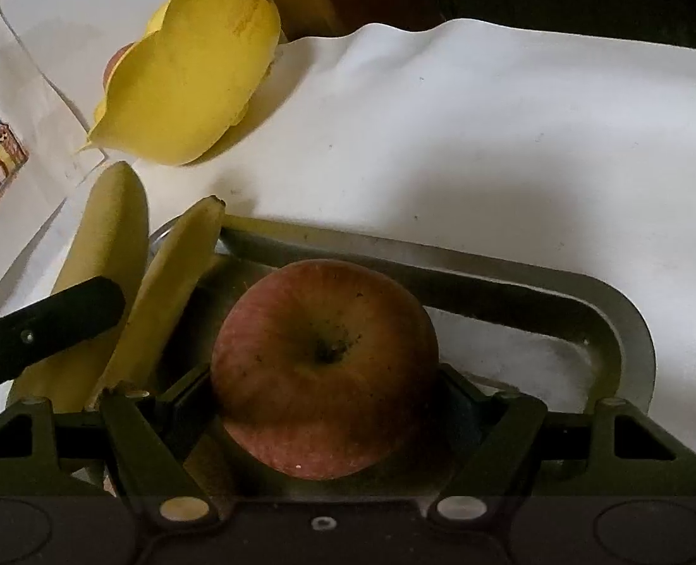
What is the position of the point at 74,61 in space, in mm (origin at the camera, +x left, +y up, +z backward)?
(266, 215, -370)

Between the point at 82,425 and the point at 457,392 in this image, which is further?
the point at 457,392

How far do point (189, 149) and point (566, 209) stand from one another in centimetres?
27.2

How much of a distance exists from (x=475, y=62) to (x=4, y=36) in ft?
1.35

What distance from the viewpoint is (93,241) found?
0.563ft

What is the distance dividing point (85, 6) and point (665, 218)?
50.7 centimetres

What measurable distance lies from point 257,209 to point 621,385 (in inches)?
9.63

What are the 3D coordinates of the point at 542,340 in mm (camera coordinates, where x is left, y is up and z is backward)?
(-74, -22, -169)

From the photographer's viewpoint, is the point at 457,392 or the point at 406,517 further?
the point at 457,392

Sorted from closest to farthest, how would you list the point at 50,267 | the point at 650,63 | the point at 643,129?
the point at 643,129
the point at 650,63
the point at 50,267

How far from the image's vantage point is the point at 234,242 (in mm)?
272

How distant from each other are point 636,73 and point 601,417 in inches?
10.27

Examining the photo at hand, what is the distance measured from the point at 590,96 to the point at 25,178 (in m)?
0.46

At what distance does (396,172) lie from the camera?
274 mm

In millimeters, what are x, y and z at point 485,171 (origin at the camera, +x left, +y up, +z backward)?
(-76, 60, -247)

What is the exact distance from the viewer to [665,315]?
0.519 feet

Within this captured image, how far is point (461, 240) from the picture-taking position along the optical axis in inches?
8.93

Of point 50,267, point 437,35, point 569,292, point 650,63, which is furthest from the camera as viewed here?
point 50,267

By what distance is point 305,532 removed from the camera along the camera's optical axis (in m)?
0.05

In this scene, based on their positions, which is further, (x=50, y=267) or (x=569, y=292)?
(x=50, y=267)

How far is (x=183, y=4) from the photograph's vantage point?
0.25m

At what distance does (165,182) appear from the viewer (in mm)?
387

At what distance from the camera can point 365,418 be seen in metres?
0.11
